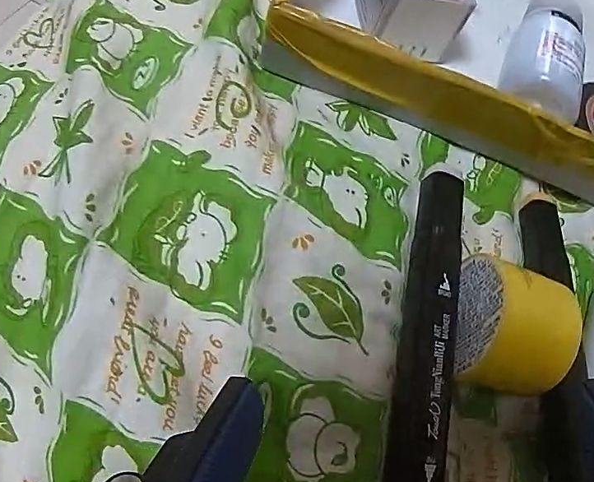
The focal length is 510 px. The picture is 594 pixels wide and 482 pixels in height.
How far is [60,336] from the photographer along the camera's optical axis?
4.75 inches

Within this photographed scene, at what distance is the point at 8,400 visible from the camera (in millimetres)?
116

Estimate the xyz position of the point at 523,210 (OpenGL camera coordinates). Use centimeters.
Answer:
(8.7, 1.2, -18.1)

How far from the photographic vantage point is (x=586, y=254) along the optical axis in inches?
7.13

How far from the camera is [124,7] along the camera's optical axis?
0.166 metres

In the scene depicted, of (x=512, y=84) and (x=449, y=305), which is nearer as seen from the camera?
(x=449, y=305)

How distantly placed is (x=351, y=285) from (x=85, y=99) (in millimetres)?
98

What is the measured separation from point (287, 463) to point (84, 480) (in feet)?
0.184

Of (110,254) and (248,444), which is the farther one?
(110,254)

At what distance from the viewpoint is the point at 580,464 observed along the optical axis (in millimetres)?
128

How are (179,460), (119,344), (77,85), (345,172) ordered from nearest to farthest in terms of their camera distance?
(179,460) < (119,344) < (77,85) < (345,172)

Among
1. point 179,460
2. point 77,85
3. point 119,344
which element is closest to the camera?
point 179,460

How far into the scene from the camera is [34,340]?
122 millimetres

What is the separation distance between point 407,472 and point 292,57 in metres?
0.137

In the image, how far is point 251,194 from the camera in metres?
0.146

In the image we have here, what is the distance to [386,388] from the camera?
141mm

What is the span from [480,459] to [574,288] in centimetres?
7.9

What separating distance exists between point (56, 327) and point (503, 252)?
0.151 metres

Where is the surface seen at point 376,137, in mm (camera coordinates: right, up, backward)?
(28, 37, -176)

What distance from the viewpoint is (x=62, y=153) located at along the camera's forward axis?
0.138 metres

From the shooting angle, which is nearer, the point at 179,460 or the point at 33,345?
the point at 179,460

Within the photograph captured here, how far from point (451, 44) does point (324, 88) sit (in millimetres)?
58

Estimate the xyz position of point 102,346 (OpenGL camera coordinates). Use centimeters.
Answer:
(-5.0, -2.6, -12.0)
